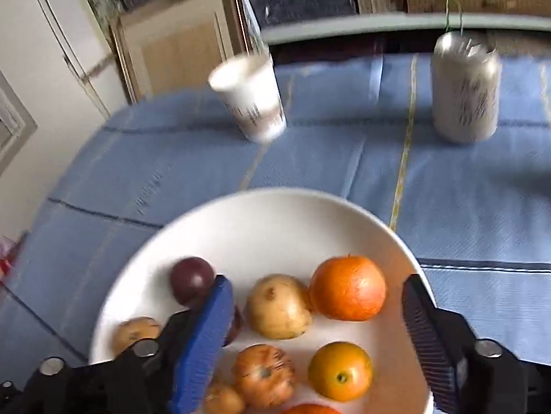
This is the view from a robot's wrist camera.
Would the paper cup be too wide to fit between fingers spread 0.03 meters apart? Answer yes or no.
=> yes
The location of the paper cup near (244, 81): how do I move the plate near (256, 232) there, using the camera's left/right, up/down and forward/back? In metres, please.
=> 0.024 meters left, 0.145 meters up and 0.051 meters forward
